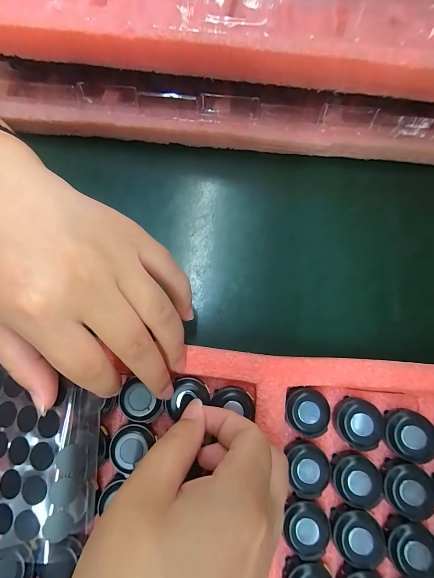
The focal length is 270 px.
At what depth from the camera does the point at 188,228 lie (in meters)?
0.236

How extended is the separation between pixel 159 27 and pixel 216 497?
271 millimetres

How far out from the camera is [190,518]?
0.099 metres

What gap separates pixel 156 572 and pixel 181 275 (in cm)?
12.4

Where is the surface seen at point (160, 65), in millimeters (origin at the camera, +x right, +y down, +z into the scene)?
(-42, -164, 200)

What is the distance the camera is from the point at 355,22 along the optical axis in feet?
0.581

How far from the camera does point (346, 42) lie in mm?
184

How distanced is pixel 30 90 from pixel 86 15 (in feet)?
0.274

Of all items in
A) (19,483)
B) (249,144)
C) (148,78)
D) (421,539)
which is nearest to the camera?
(19,483)

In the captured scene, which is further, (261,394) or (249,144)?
(249,144)

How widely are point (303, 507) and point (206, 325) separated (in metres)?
0.133

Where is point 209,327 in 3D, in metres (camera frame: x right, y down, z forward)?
(-0.007, 0.032, 0.220)

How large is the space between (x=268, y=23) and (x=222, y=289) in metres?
0.181

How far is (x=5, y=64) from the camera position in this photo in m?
0.222

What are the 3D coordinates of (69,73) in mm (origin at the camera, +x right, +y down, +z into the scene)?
(-119, -174, 217)

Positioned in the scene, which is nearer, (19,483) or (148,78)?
(19,483)

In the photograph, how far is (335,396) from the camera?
19.0 cm

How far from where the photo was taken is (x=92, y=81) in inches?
8.70

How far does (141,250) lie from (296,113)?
7.03 inches

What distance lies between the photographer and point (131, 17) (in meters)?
0.182

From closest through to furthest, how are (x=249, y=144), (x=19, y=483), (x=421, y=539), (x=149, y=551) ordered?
1. (x=149, y=551)
2. (x=19, y=483)
3. (x=421, y=539)
4. (x=249, y=144)

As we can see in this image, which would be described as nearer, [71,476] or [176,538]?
[176,538]

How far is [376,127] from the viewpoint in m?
0.227
